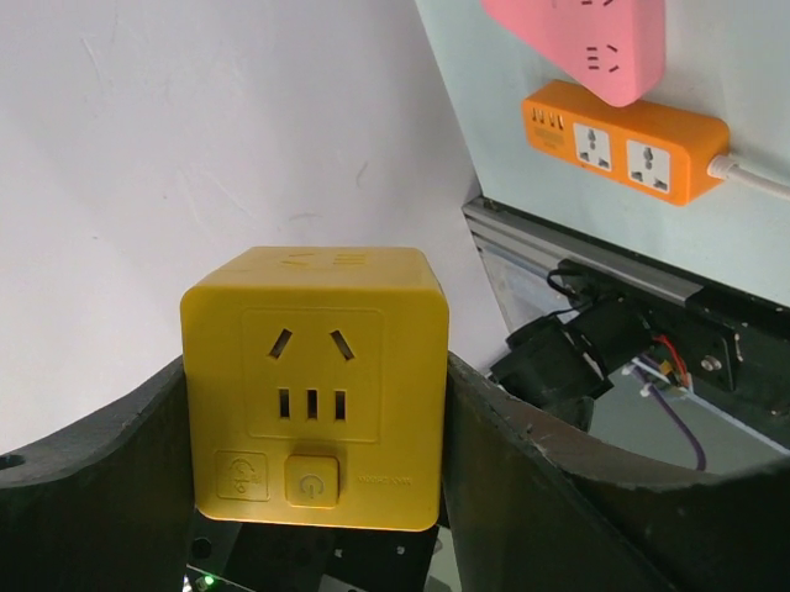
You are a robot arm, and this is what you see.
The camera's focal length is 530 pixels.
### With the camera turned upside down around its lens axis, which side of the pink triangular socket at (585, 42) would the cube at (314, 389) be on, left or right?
Right.

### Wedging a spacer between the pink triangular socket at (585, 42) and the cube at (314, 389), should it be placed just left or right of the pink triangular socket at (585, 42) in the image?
Left.

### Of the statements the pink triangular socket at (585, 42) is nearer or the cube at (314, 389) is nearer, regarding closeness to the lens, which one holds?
The cube is nearer.

